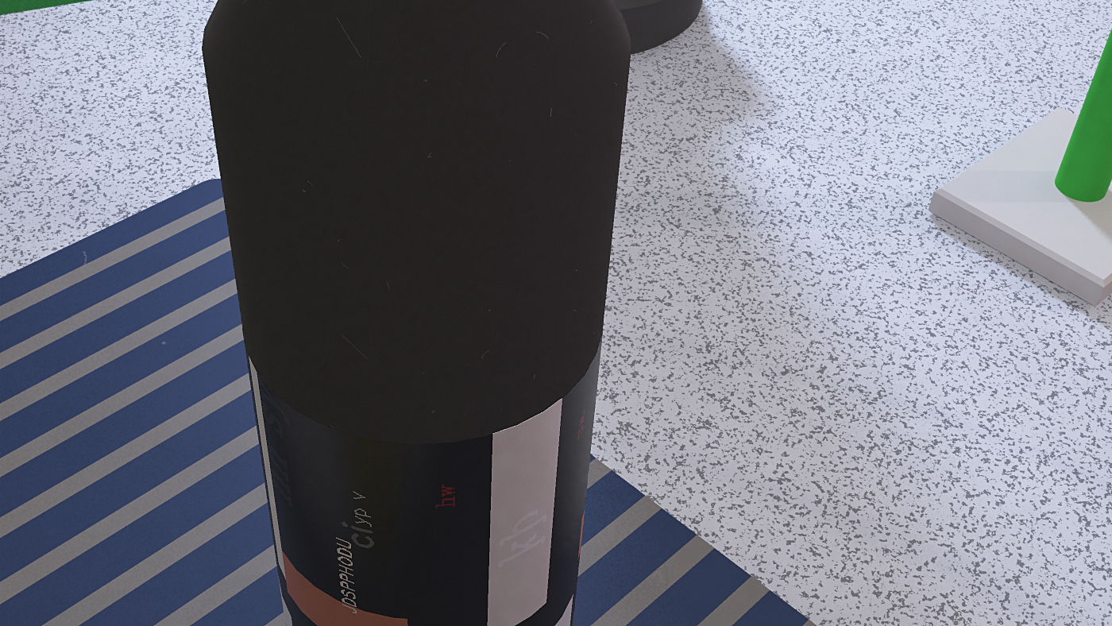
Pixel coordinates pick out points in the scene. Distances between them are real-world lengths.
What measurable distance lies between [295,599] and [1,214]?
1.019 feet

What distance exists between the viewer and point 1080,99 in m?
0.706

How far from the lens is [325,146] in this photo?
9.70 inches

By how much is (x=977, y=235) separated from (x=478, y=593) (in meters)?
0.359

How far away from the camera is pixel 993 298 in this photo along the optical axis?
584 mm

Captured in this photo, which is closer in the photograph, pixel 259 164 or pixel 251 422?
pixel 259 164

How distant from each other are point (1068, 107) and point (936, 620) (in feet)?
1.149

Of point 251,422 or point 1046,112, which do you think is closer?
point 251,422

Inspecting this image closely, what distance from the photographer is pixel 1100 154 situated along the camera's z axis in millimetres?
596

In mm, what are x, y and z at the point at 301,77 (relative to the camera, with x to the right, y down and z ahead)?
(-47, -43, 245)

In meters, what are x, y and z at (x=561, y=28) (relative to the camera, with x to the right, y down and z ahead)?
(0.001, -0.053, 0.252)

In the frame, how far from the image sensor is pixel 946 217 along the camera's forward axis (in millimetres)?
619

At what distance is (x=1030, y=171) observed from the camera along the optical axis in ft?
2.066

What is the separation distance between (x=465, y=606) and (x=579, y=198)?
12.4 cm

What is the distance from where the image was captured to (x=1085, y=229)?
59.9 centimetres

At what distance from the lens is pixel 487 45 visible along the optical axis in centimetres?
24.4

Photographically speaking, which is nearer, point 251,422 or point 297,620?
point 297,620

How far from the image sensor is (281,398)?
1.002 ft

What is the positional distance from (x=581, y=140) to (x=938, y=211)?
0.399 meters

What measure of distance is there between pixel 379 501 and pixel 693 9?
481 millimetres

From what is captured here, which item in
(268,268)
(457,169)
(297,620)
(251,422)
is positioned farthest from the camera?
(251,422)

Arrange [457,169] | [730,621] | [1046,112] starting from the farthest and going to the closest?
1. [1046,112]
2. [730,621]
3. [457,169]

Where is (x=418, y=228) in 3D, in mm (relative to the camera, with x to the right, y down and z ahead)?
(-26, -16, 256)
